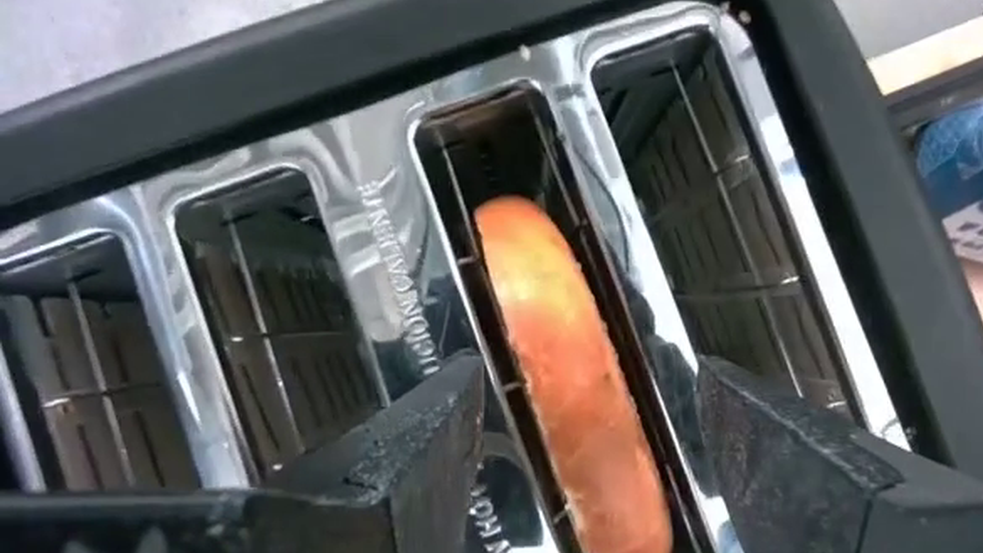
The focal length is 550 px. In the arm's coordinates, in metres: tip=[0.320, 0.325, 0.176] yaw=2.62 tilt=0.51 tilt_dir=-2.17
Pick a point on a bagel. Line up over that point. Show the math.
Bagel: at (563, 395)
Spot straight below the gripper: (588, 378)
Gap right in the image ≈ -0.006 m
Gap up in the image ≈ -0.004 m
Image right, in the arm's axes = (cos(yaw), sin(yaw)) = (cos(2.62), sin(2.62)) = (-0.867, 0.498)
Image up, in the arm's axes = (-sin(yaw), cos(yaw)) = (-0.498, -0.867)
Move = gap right × image right + gap up × image up = -0.006 × (-0.867, 0.498) + (-0.004) × (-0.498, -0.867) = (0.007, 0.000) m
Target = tip + move = (0.320, 0.325) + (0.007, 0.000) = (0.327, 0.325) m
Distance to move = √(0.007² + 0.000²) = 0.007 m
Lined up to begin with (within 0.02 m)? 0.007 < 0.02, so yes
